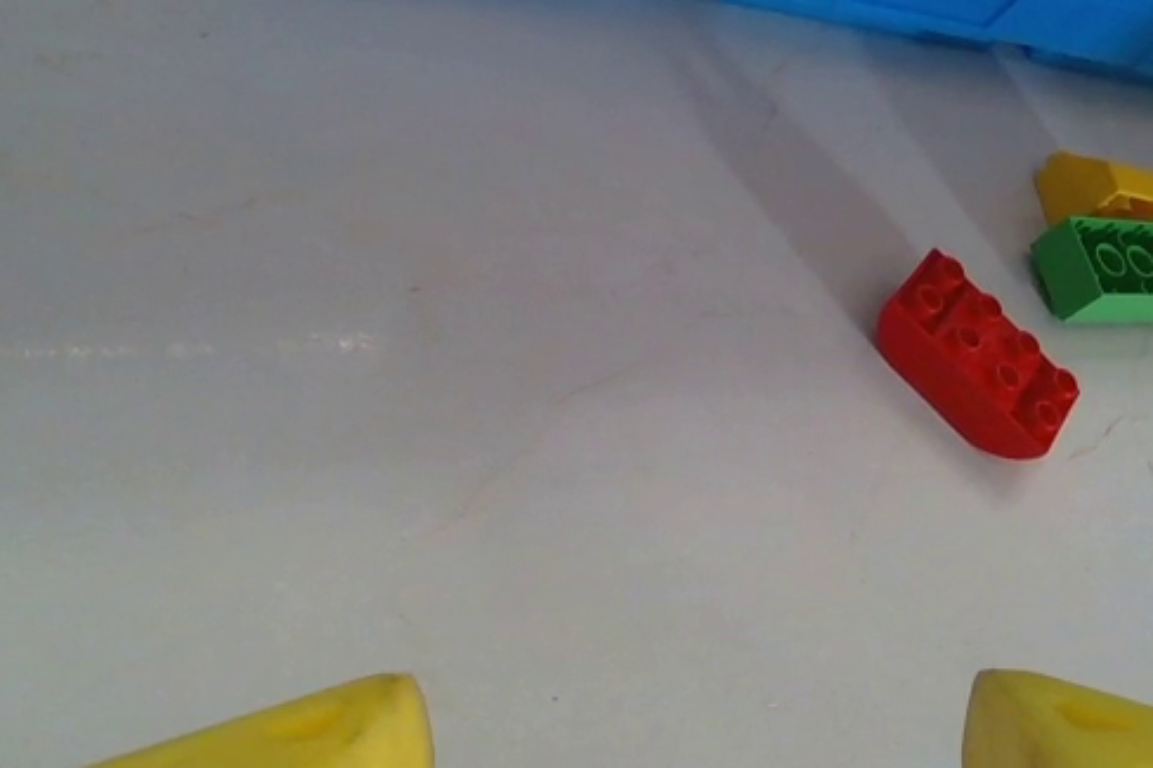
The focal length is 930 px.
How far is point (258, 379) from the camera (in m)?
0.200
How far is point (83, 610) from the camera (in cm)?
16.9
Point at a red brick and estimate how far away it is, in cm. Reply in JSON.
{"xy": [981, 353], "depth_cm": 27.0}
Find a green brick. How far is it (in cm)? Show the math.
Position in the image: (1128, 270)
Endpoints: (1122, 220), (1122, 324)
Size in pixels = 324 - 220 = 104 px
Real size ~ 3.7 cm
Depth = focal length * real size / size in pixels = 930 * 3.7 / 104 = 33.1 cm
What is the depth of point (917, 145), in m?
0.332
